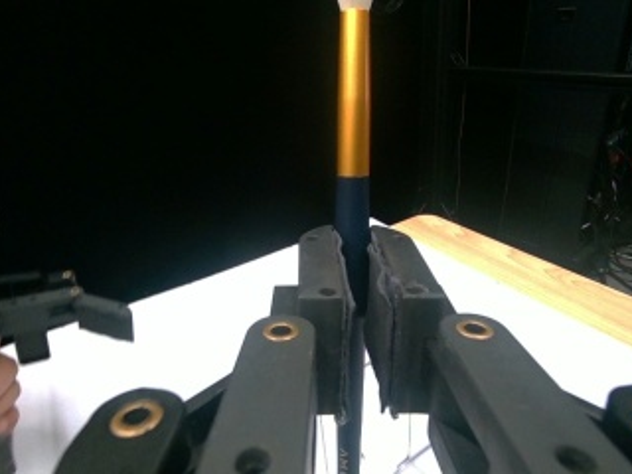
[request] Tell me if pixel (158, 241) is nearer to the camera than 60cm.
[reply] no
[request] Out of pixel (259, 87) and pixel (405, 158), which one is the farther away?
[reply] pixel (405, 158)
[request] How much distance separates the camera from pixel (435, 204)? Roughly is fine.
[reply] 145cm
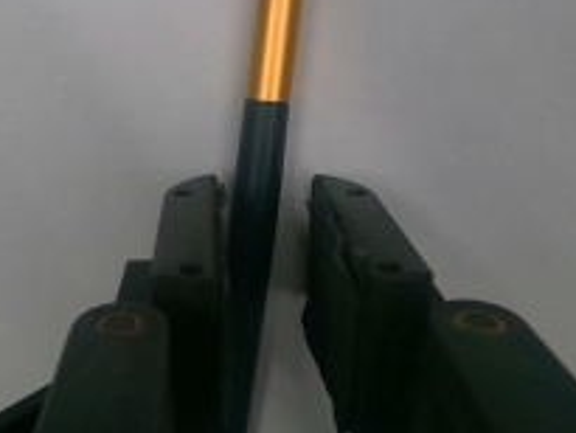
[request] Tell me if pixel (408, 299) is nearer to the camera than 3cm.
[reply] no
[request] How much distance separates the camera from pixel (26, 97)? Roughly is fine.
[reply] 10cm
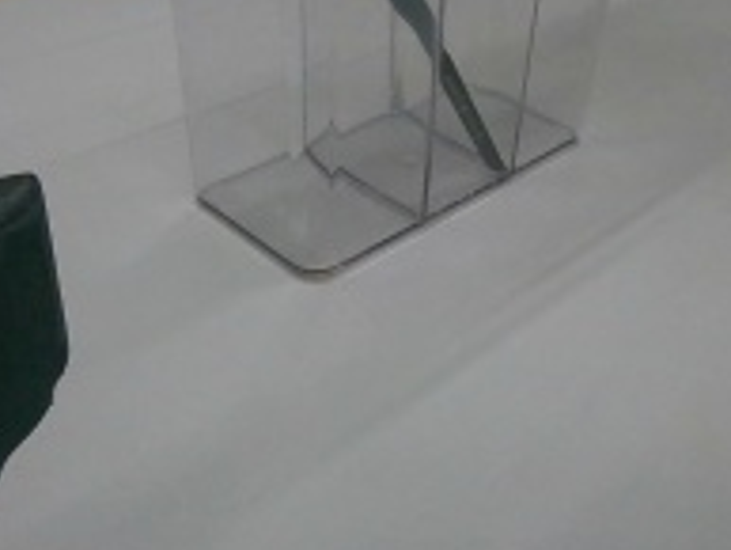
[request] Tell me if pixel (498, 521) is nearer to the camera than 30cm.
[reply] yes
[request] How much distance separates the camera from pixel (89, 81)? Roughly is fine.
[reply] 32cm
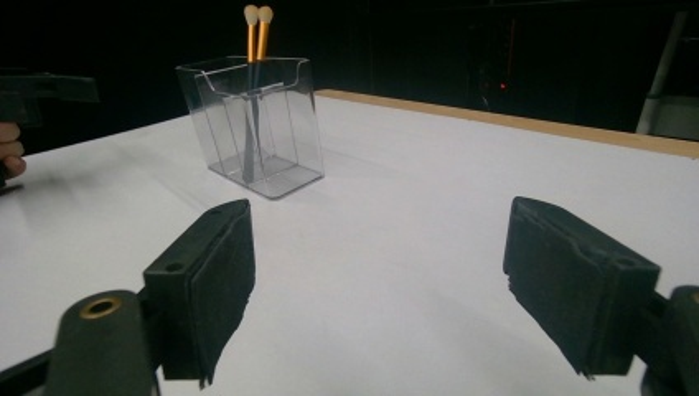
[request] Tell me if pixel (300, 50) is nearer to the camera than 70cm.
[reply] no
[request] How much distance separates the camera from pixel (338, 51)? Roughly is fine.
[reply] 145cm
